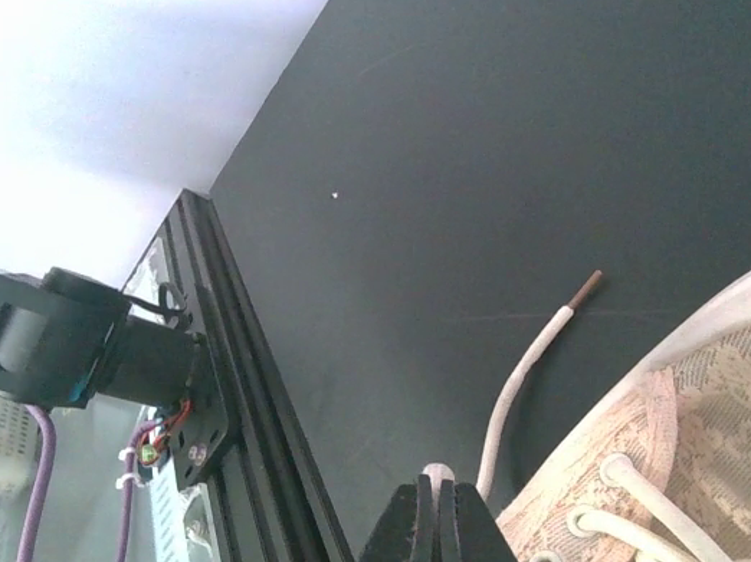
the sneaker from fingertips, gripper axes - right 59mm / down 25mm / forward 19mm
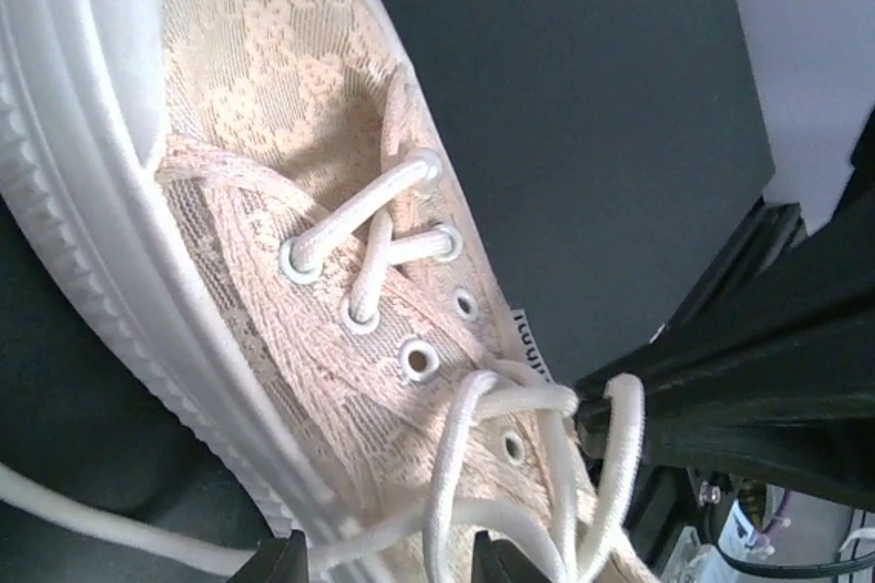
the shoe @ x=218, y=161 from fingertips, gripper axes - left 30mm / up 58mm / forward 35mm
